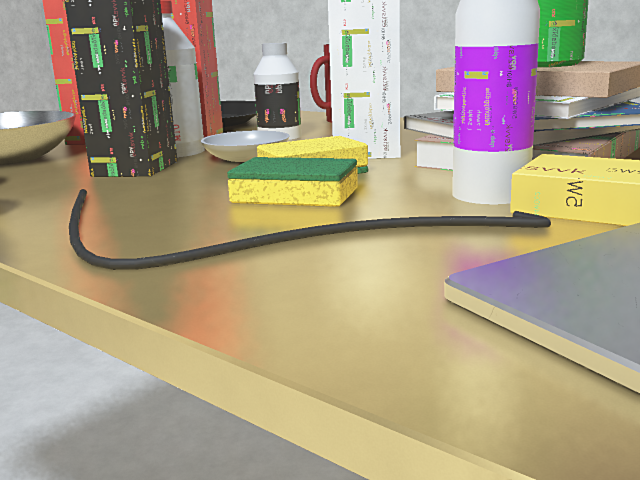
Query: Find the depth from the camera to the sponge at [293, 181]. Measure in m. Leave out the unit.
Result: 0.532
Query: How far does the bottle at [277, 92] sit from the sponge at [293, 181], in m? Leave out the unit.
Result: 0.310
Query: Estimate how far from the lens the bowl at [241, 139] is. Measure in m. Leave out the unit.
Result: 0.766
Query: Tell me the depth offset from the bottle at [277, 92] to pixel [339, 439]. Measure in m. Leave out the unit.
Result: -0.548
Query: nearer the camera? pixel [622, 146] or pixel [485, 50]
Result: pixel [485, 50]
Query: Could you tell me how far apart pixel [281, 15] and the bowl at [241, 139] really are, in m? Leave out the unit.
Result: 2.759
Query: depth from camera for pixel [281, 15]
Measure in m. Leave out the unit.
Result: 3.342
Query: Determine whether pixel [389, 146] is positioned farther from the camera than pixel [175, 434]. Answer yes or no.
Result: no
